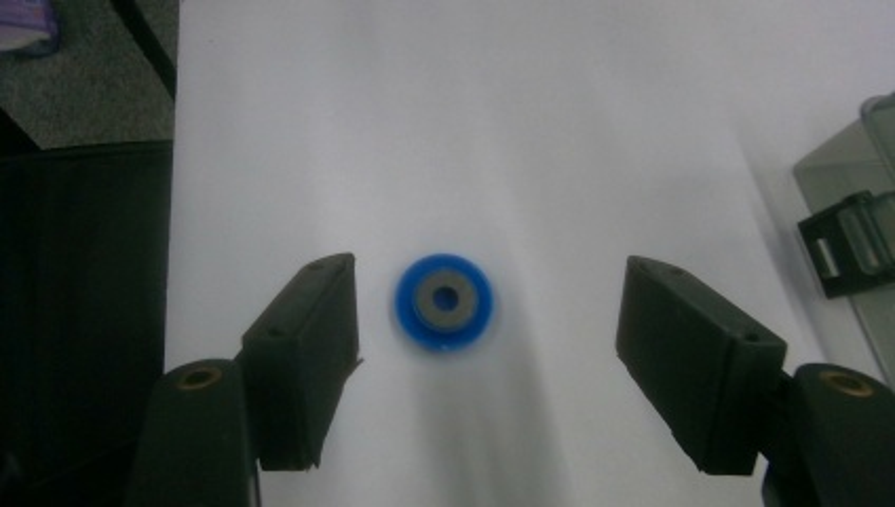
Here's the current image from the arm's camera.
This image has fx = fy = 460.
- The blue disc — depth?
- Somewhere near 5.4 inches.
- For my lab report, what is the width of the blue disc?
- Approximately 1.1 inches.
